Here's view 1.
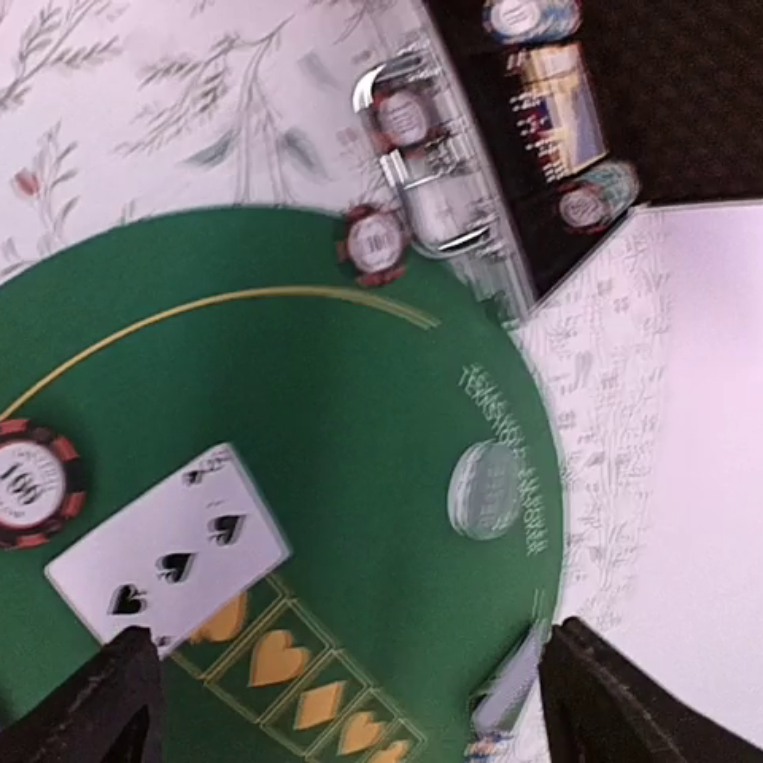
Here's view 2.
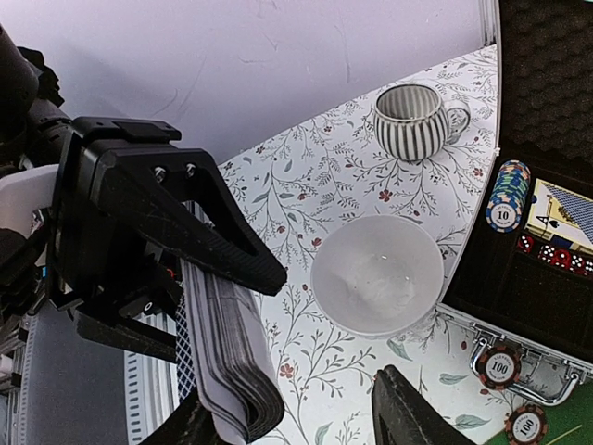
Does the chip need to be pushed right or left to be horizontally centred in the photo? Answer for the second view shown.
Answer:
left
